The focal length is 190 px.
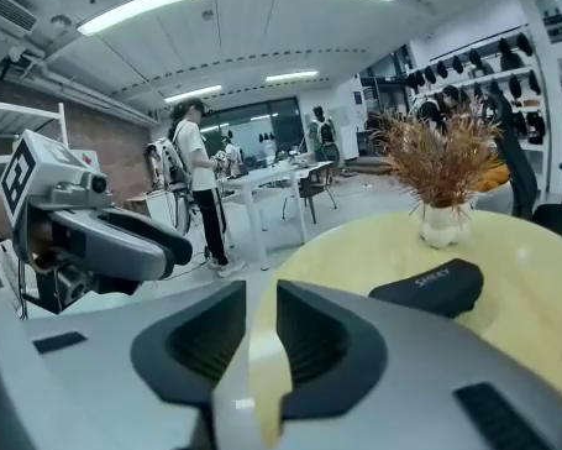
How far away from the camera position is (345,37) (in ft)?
7.604

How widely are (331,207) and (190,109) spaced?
2.179m

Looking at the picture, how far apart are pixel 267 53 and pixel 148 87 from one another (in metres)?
2.371

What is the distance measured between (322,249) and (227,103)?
4.588 metres

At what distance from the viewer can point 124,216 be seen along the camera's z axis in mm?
152

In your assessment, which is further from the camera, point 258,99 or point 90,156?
point 258,99

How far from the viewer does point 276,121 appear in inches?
160.86

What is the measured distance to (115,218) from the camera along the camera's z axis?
0.475 feet

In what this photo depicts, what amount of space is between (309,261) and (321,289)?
289 millimetres

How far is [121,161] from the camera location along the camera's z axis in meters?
2.676

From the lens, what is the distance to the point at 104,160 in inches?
85.93

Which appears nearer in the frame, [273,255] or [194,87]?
[273,255]

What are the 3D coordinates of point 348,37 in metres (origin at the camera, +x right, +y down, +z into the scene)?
(1.391, -3.344, 2.315)

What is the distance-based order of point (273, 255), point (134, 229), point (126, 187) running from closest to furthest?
point (134, 229) < point (273, 255) < point (126, 187)

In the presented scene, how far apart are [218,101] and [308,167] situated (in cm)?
322.8

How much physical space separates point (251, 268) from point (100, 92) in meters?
3.904

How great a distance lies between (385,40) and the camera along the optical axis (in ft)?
7.760

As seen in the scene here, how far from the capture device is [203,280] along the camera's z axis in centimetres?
160.6

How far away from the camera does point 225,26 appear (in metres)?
1.558

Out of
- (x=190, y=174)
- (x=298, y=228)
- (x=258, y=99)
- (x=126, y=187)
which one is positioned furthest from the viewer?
(x=258, y=99)

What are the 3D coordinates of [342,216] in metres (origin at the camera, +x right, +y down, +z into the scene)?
(0.770, -0.087, 2.306)

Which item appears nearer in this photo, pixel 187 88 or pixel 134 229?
pixel 134 229

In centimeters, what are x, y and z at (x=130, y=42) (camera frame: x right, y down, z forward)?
(-187.7, -220.6, 117.3)
